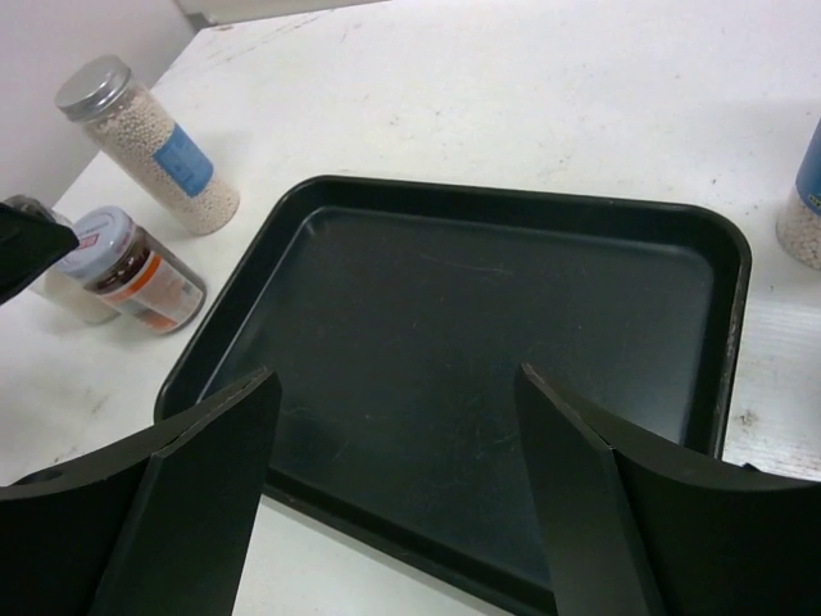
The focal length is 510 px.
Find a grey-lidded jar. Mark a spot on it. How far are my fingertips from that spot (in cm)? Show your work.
Where the fingertips would meet: at (395, 378), depth: about 14.9 cm
Grey-lidded jar: at (116, 109), depth: about 36.6 cm
Forward = object depth - fingertip depth = 36.6 - 14.9 = 21.7 cm
Right of the fingertips: about -21.3 cm
Down from the fingertips: about -16.8 cm
Distance = sqrt(forward^2 + right^2 + down^2) = sqrt(21.7^2 + (-21.3)^2 + (-16.8)^2) = 34.7 cm
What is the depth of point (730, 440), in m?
0.248
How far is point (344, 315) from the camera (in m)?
0.369
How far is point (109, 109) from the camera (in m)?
0.364
